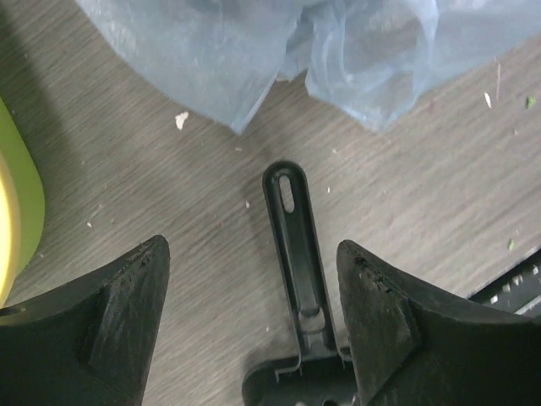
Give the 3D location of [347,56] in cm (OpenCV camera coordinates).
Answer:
(2.5, -4.8, 12.1)

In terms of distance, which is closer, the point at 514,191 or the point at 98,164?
the point at 98,164

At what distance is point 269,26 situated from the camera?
11.4 cm

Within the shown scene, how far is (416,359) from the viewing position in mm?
75

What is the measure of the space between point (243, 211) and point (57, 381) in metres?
0.16

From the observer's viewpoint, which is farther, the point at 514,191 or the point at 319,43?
the point at 514,191

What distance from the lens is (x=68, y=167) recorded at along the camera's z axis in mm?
210

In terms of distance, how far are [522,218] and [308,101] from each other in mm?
154

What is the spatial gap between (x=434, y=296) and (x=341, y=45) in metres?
0.08

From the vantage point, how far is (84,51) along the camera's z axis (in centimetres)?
20.6

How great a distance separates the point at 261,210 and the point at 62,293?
0.14 m

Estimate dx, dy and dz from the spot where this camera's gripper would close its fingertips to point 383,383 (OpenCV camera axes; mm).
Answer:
(37, 28, -54)

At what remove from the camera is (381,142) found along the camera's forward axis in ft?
0.73

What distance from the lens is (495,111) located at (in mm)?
227

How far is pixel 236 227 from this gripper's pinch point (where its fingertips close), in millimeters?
72

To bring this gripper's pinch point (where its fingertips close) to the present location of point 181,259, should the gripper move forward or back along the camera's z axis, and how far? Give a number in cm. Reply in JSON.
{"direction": "forward", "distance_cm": 6.9}

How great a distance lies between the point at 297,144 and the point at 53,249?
159mm

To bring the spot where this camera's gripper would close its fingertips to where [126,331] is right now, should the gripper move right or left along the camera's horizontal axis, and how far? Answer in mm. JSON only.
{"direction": "left", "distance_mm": 33}

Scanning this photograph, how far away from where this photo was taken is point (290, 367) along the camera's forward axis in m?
0.20

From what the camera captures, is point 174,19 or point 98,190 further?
point 98,190

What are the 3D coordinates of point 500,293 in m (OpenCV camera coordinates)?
(0.146, 0.057, 0.235)

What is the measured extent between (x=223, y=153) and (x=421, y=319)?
16.3 centimetres

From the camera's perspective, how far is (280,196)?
0.19m

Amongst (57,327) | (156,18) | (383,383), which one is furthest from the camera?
(156,18)

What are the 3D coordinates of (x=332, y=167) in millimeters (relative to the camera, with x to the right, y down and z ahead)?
(37, -22, 222)

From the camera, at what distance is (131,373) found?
0.340ft

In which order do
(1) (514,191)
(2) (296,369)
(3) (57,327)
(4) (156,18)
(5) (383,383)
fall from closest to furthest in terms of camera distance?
(3) (57,327) < (5) (383,383) < (4) (156,18) < (2) (296,369) < (1) (514,191)
